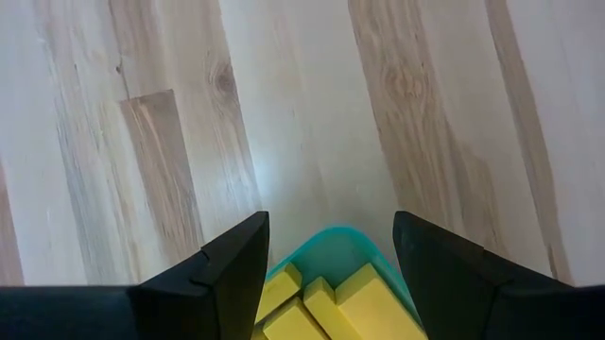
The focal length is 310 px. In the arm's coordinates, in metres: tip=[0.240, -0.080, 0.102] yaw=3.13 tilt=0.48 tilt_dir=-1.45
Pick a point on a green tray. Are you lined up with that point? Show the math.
Green tray: at (330, 247)
Where the gripper would land: (331, 220)
Offset right in the picture ~ -0.001 m
Offset up in the picture ~ -0.018 m
Picture right, in the arm's axes = (cos(yaw), sin(yaw)) = (cos(3.13), sin(3.13)) = (-1.000, 0.012)
Picture up, in the arm's axes = (-sin(yaw), cos(yaw)) = (-0.012, -1.000)
Move = offset right * picture right + offset up * picture up = -0.001 * (-1.000, 0.012) + (-0.018) * (-0.012, -1.000) = (0.001, 0.018) m
New position = tip + move = (0.240, -0.080) + (0.001, 0.018) = (0.241, -0.062) m
Length of the move = sqrt(0.001**2 + 0.018**2) = 0.018 m
Lined up (within 0.02 m)? 0.018 < 0.02, so yes
